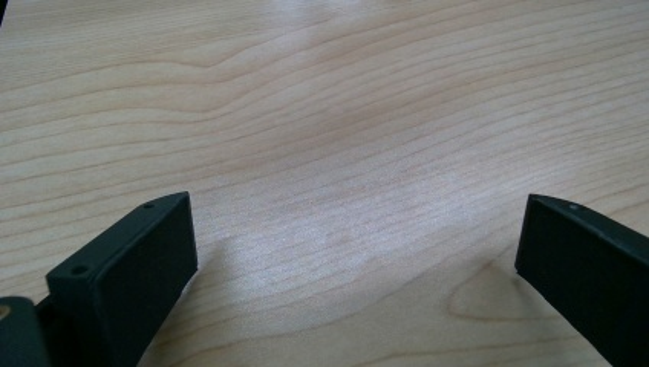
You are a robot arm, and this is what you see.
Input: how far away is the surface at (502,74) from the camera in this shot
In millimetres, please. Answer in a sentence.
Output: That's 136 millimeters.
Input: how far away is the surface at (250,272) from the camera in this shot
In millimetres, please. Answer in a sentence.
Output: That's 100 millimeters.
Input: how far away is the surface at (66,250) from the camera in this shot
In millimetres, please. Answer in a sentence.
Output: That's 103 millimeters.
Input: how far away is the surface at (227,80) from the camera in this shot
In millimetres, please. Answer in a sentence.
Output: That's 137 millimeters.
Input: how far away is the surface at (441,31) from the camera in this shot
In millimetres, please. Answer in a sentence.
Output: That's 150 millimeters.
